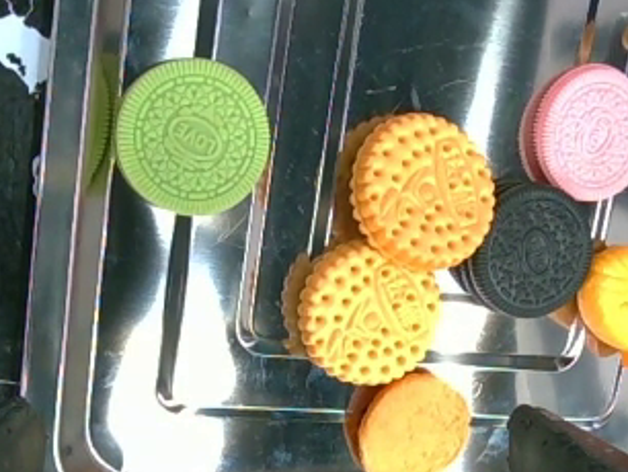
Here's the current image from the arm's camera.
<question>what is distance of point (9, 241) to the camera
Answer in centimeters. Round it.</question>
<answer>Roughly 23 cm from the viewpoint.</answer>
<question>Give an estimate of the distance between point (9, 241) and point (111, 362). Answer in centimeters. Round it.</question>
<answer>They're about 5 cm apart.</answer>
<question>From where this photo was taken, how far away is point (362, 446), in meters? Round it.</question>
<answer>Maybe 0.26 m.</answer>
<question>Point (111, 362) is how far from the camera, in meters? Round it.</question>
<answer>Estimated at 0.24 m.</answer>
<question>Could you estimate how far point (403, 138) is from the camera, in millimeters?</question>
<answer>About 245 mm from the camera.</answer>
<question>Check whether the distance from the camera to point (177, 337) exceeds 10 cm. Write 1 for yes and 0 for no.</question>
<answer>1</answer>
